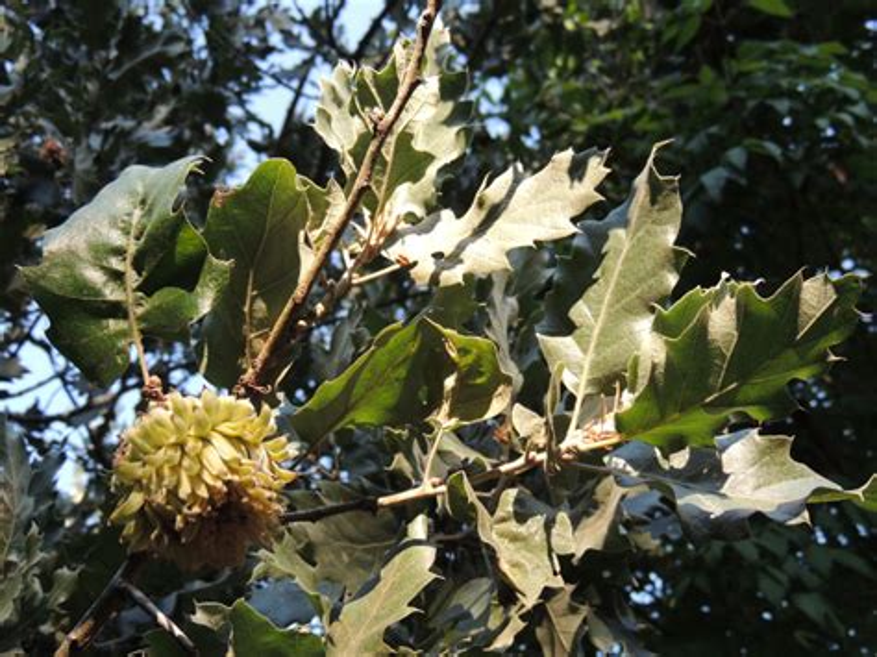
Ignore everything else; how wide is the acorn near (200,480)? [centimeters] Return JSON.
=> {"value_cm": 4.6}
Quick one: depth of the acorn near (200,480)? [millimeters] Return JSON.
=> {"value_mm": 384}
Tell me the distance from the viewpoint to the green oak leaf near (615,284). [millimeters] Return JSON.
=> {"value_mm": 451}
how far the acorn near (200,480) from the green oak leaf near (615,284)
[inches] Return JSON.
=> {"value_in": 5.2}
